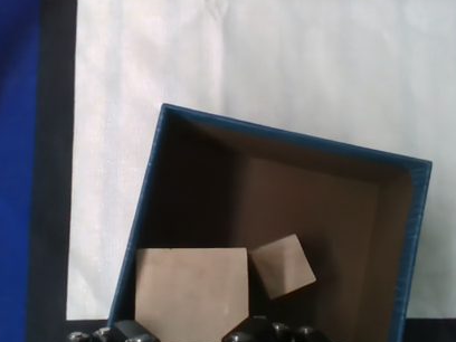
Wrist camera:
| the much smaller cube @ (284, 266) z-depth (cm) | 29.8 |
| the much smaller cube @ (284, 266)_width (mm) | 30 |
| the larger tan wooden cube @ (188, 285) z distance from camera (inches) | 10.4 |
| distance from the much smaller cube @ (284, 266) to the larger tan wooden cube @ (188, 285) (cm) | 6.5 |
